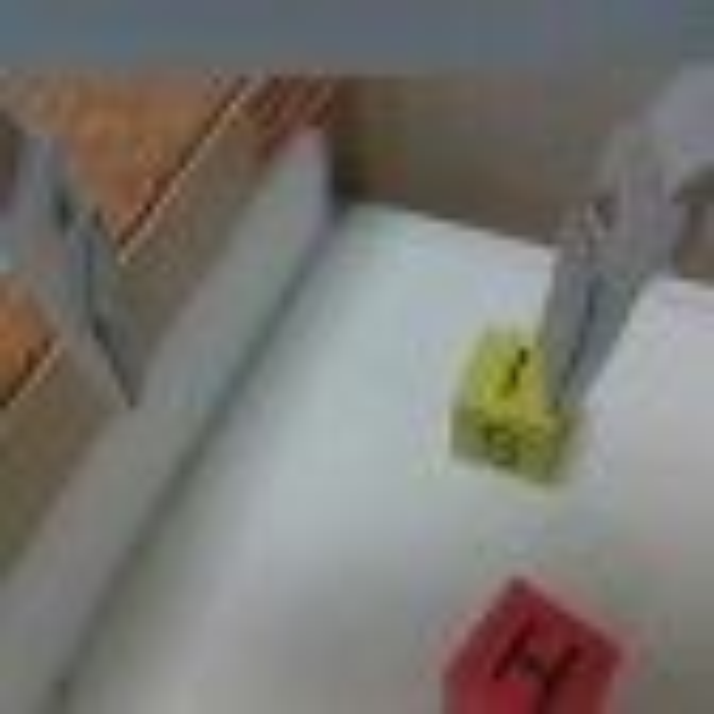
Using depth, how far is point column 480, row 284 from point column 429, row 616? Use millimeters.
Approx. 143 mm.
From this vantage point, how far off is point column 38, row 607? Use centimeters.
Approx. 25.7 cm.
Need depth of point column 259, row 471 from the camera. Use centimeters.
Approx. 32.3 cm.
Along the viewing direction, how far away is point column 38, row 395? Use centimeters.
Approx. 22.1 cm.
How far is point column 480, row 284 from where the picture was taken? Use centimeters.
Approx. 36.9 cm.
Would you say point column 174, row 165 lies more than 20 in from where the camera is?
No.
